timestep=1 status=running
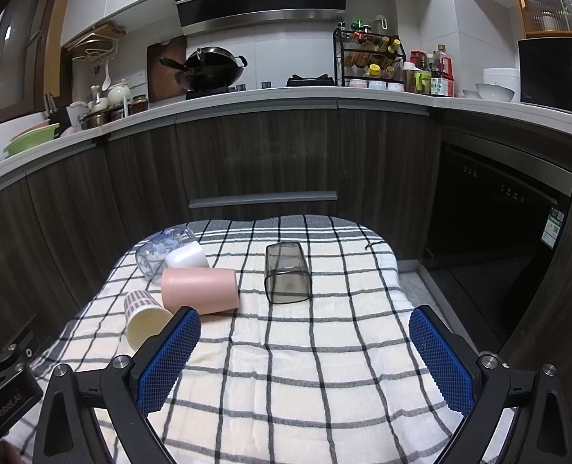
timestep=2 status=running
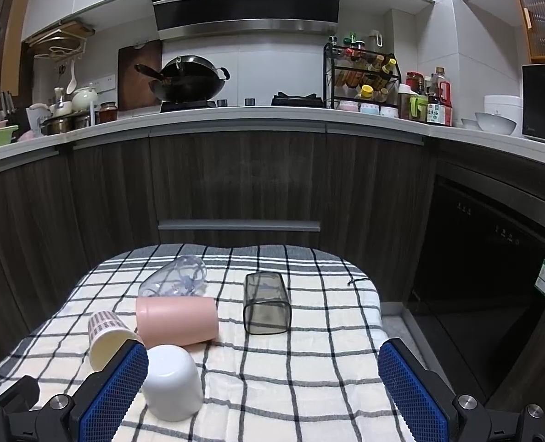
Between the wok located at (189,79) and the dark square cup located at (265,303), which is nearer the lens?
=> The dark square cup is nearer the lens.
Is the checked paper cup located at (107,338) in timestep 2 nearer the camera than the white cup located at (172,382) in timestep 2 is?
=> No.
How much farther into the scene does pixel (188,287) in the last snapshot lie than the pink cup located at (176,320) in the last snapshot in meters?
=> Roughly 0.096 meters farther from the camera.
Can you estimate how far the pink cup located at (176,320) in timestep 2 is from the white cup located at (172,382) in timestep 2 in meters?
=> Looks like 0.107 meters.
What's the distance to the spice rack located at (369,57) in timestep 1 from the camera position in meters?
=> It's roughly 1.001 meters from the lens.
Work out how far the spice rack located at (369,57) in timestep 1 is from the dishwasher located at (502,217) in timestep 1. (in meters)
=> Roughly 1.001 meters.
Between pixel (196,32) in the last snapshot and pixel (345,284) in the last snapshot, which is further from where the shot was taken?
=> pixel (196,32) in the last snapshot
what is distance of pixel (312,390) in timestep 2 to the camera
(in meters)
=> Roughly 0.278 meters.
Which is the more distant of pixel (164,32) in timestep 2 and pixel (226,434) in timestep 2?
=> That would be pixel (164,32) in timestep 2.
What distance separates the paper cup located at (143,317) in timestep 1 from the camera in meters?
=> Around 0.257 meters.
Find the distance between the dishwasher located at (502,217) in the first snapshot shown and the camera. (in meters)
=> About 0.491 meters.
